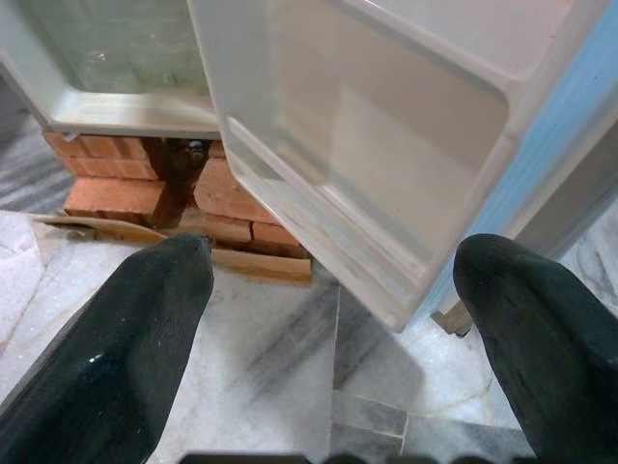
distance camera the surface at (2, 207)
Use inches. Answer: It's about 37.0 inches away.
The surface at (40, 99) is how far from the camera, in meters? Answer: It's about 0.703 meters away.
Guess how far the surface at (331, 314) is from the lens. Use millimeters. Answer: 767 millimeters.
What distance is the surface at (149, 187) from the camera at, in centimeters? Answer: Looks like 85.5 centimeters.
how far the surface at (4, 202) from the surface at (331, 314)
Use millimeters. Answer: They're about 837 millimeters apart.
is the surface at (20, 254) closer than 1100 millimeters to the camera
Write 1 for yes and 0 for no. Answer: 1
